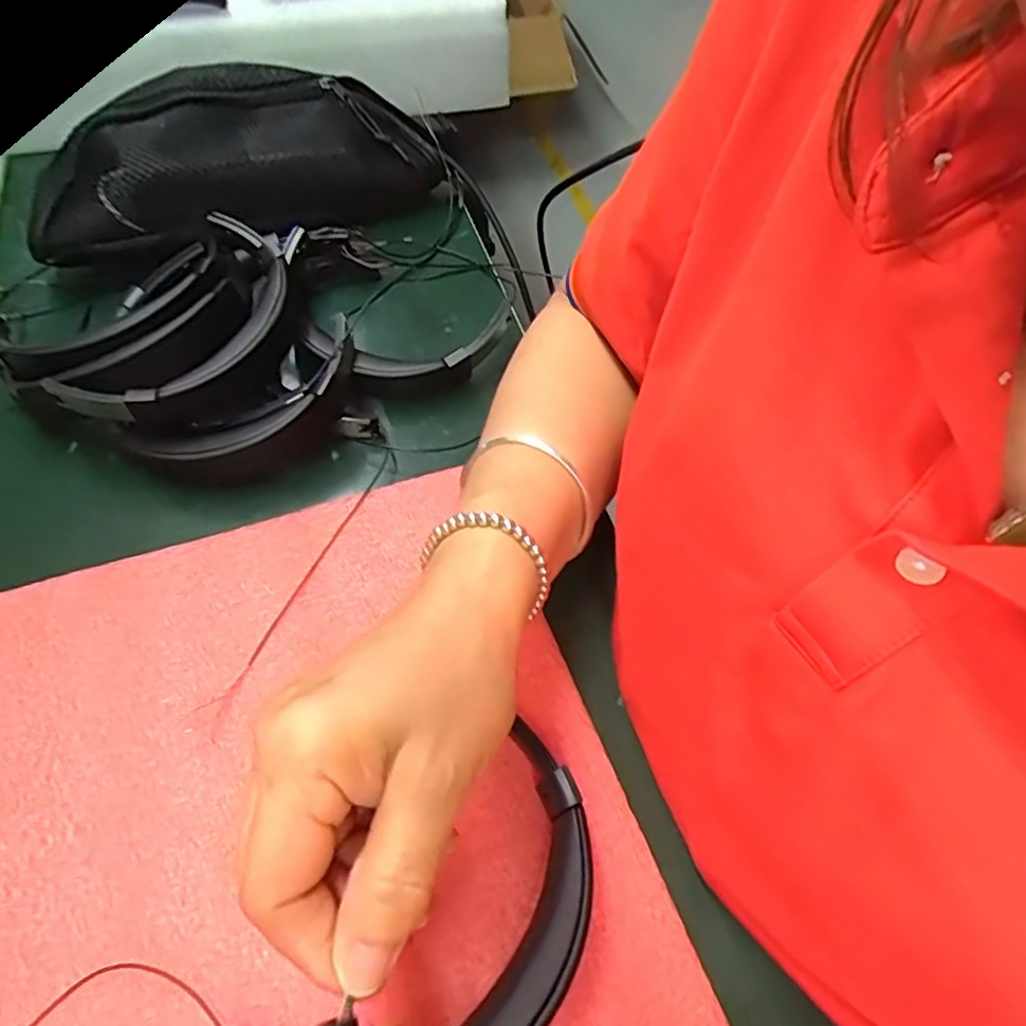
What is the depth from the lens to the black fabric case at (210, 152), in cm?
45.1
